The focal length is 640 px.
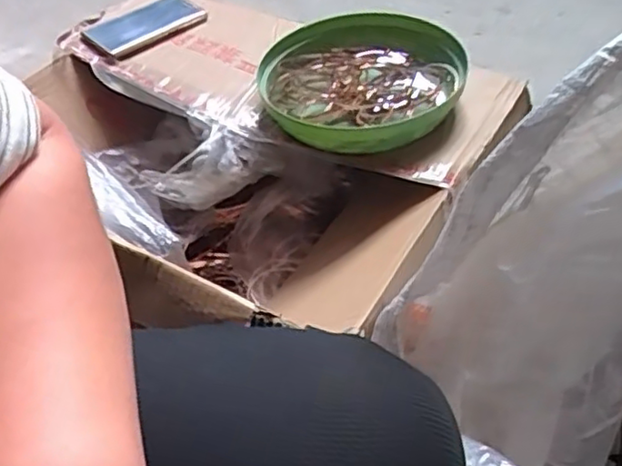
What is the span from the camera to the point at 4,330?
0.255m

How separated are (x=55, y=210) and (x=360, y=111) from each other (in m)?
0.458

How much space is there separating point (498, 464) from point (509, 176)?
190mm

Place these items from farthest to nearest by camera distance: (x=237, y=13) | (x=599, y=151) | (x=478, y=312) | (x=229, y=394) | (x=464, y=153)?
(x=237, y=13) → (x=464, y=153) → (x=599, y=151) → (x=478, y=312) → (x=229, y=394)

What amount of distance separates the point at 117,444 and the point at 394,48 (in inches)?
26.14

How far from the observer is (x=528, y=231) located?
0.427 meters

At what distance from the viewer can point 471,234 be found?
0.446m

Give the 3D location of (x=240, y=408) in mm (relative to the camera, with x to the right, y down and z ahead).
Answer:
(-36, 90, 326)

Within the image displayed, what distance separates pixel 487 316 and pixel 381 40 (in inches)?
18.51

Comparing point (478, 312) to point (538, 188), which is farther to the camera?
point (538, 188)

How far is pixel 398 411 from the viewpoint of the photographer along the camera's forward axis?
0.335 metres

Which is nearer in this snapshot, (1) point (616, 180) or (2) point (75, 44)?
(1) point (616, 180)

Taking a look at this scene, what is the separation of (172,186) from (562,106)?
0.472 meters

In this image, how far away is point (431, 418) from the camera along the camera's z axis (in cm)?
34.0

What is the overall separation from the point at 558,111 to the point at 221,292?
29.2cm

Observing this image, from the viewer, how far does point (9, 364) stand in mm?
249

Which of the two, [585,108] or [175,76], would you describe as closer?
[585,108]

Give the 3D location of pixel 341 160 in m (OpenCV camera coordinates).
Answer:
(0.032, -0.079, 0.699)

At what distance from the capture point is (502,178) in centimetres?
43.2

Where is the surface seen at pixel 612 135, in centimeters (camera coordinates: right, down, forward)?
(23.7, -7.7, 52.1)

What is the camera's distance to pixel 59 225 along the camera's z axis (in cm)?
28.4

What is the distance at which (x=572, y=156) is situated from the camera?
0.527 m

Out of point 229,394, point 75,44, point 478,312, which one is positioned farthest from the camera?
point 75,44
